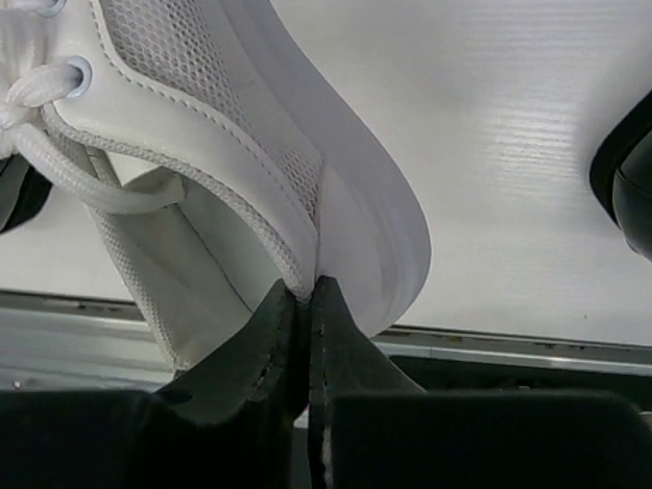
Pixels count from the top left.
**Depth of the point at 559,351 from the viewer? Report lengths in inches. No need to be exact.**
15 in

**distance camera the point at 412,20
Report lengths in inches. No need to be exact.**
12 in

**Distance of the point at 481,345 from the lens? Report lengths in inches. No need to be exact.**
16 in

**Please tell me the depth of the point at 536,331 as seen from the camera. Report lengths in inches. No need to be exact.**
15 in

